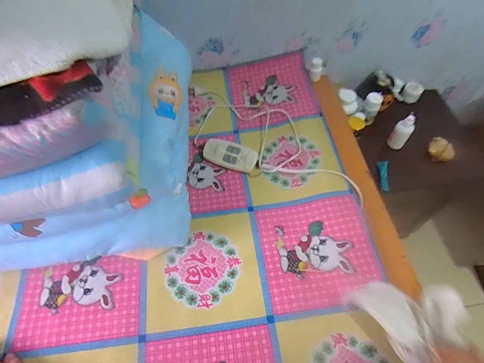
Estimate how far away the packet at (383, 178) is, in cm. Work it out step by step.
Edges: (382, 160), (384, 192)
Actual size ~ 8.3 cm
Size in pixels = sqrt((384 - 382)**2 + (192 - 160)**2) = 32 px
Focal length ~ 310 px
Depth = focal length * actual size / size in pixels = 310 * 8.3 / 32 = 80.4 cm
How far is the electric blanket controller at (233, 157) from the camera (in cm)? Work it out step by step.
Edges: (203, 148), (256, 163)
Actual size ~ 12.3 cm
Size in pixels = sqrt((256 - 203)**2 + (163 - 148)**2) = 55 px
Depth = focal length * actual size / size in pixels = 310 * 12.3 / 55 = 69.3 cm
